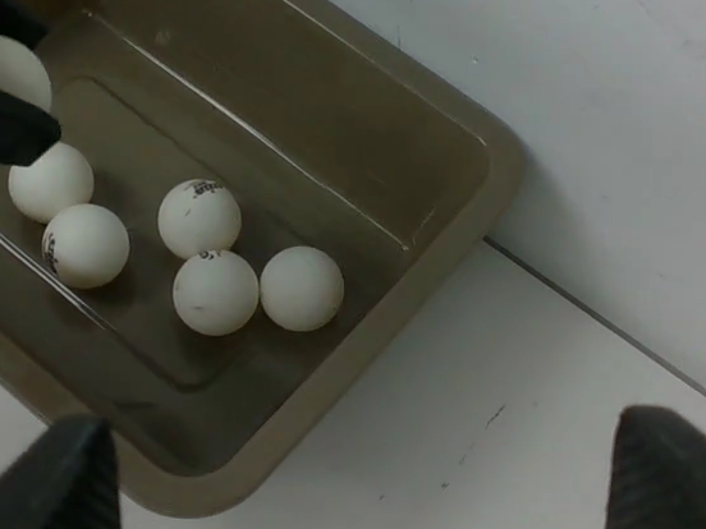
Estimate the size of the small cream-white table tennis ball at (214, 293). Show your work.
Physical size ≈ 3.9 cm
Edges: (173, 293), (258, 293)
Apparent size = 258 − 173 = 85 px
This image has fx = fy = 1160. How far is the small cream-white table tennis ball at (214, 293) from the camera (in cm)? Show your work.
Depth = focal length × physical size ÷ apparent size = 1160 × 3.9 ÷ 85 = 53.2 cm
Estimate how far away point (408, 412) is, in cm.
54.5
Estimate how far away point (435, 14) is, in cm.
51.5
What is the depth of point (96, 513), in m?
0.105
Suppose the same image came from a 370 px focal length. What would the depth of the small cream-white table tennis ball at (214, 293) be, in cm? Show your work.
Depth = focal length × physical size ÷ apparent size = 370 × 3.9 ÷ 85 = 17.0 cm
